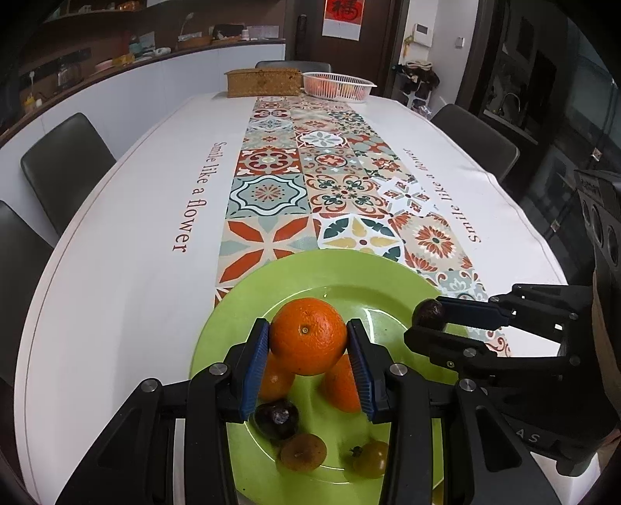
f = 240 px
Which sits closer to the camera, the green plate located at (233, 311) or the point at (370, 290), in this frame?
The green plate located at (233, 311), by the look of it.

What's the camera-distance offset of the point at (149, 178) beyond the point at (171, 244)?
3.2 inches behind.

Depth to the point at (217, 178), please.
12.1 inches, roughly.

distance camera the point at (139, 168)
I'd say 13.0 inches.

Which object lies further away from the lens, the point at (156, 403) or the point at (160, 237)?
The point at (160, 237), I'd say.

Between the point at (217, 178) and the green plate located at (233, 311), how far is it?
The distance is about 8.7 inches.

